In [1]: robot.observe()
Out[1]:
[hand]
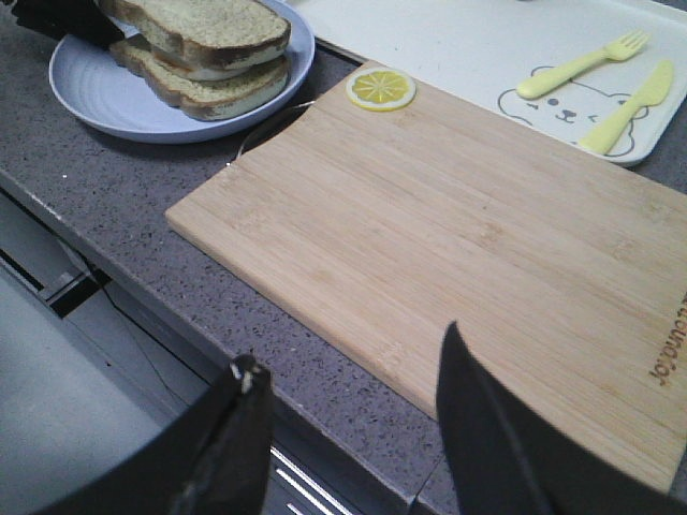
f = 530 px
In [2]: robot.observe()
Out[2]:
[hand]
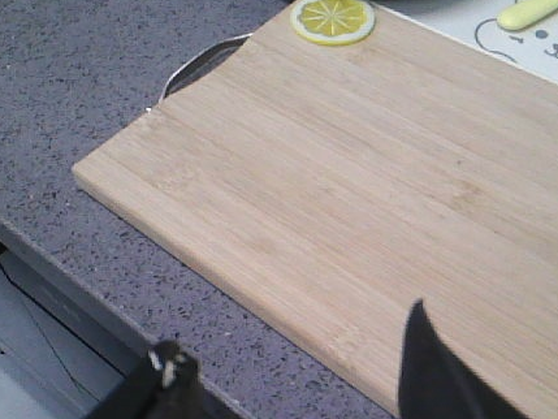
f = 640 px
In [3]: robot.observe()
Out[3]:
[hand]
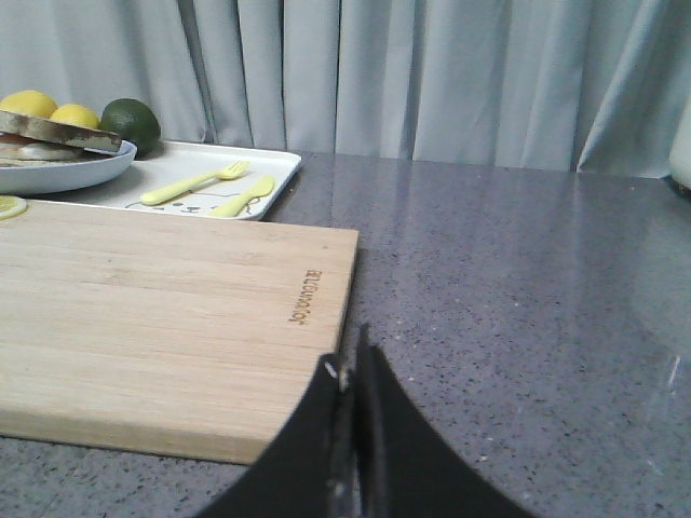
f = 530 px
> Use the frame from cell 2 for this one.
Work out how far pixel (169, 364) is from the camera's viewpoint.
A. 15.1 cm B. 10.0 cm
B
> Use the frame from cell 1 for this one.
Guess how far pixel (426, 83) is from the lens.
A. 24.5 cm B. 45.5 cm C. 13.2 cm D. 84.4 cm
B
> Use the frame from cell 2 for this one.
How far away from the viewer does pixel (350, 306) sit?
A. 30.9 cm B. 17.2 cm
A
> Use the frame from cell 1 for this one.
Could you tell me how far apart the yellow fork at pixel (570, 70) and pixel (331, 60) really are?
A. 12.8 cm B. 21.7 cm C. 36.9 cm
B
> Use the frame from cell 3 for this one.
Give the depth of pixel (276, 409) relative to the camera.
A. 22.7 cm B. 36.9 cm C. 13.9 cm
A
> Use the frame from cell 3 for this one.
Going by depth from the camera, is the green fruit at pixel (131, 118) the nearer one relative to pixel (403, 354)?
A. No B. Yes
A
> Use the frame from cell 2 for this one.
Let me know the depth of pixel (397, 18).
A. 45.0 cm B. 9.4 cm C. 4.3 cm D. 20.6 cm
A
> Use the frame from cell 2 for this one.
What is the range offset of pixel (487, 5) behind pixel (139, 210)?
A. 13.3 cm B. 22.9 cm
A
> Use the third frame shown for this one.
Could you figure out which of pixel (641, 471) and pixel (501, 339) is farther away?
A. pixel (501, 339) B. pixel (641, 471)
A
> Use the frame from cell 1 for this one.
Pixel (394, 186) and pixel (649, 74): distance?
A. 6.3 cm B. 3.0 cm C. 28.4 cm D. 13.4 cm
C
